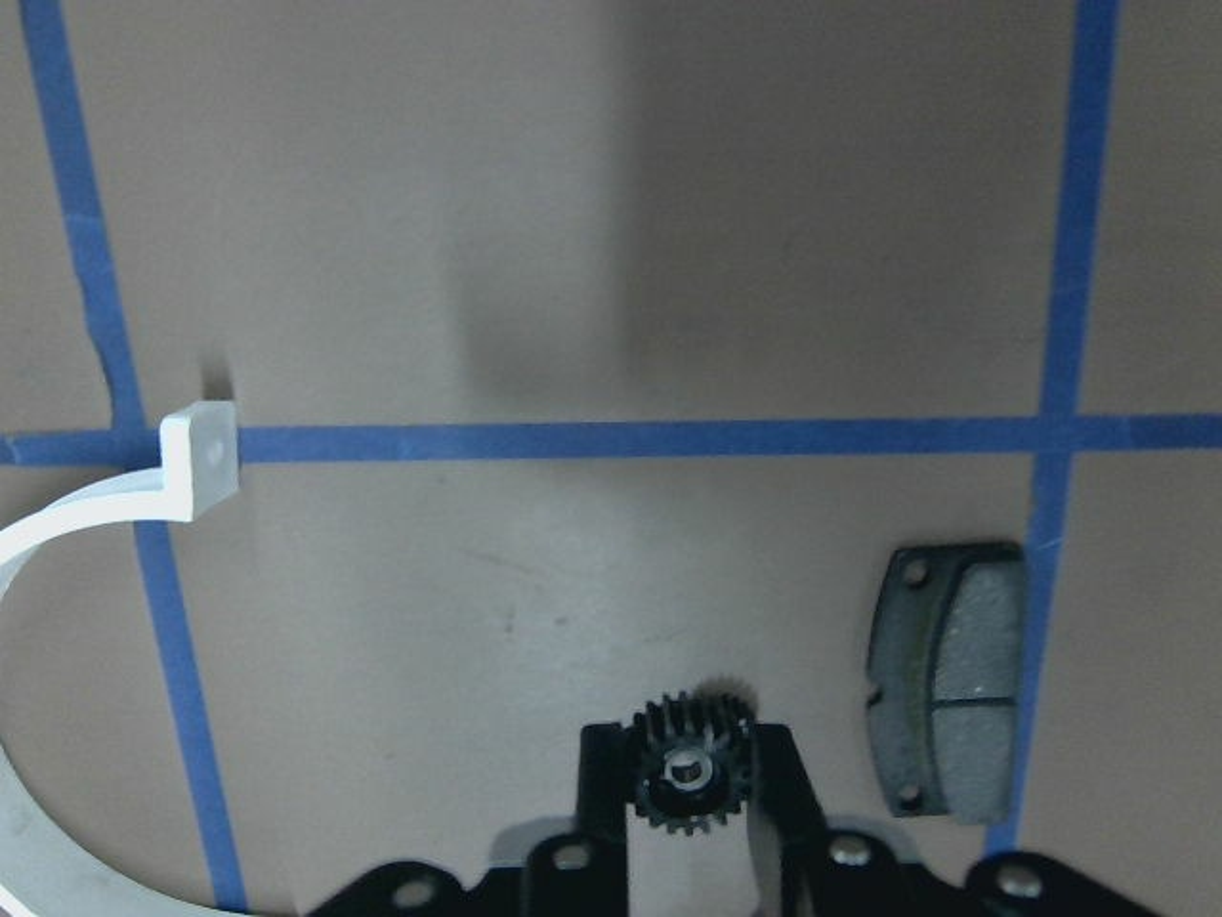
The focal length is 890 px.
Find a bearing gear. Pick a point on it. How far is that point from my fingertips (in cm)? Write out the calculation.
Where the fingertips would meet: pixel (684, 779), depth ≈ 16.0 cm
Bearing gear: pixel (690, 740), depth ≈ 15.1 cm
Ahead = object depth - fingertip depth = 15.1 - 16.0 = -0.9 cm
Right of the fingertips ≈ 0.0 cm
Down from the fingertips ≈ -1.0 cm
Straight-line distance = √(ahead² + right² + down²) = √((-0.9)² + 0.0² + (-1.0)²) = 1.3 cm
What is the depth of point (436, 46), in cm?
20.3
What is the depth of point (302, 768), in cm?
26.6
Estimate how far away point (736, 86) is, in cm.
20.6
